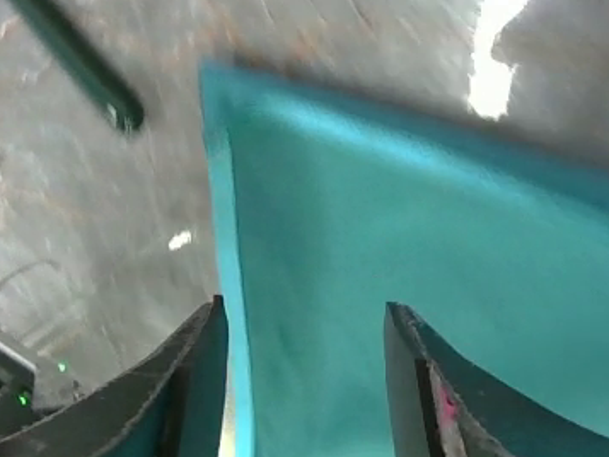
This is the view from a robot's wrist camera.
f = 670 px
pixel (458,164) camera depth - 186 millimetres
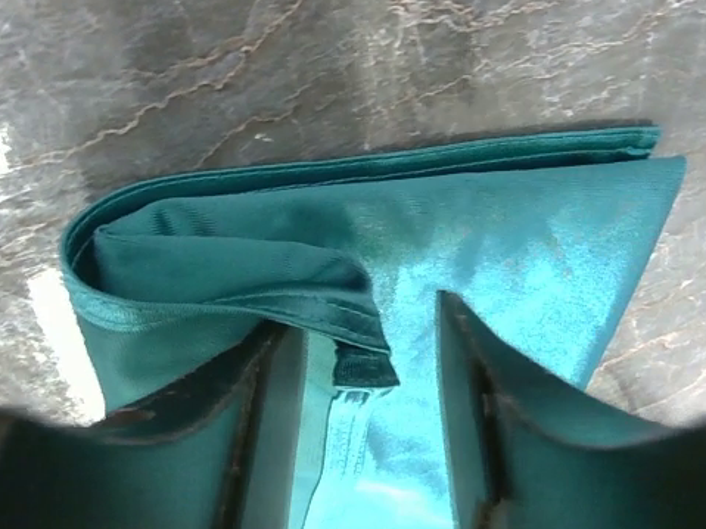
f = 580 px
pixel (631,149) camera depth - 162 millimetres
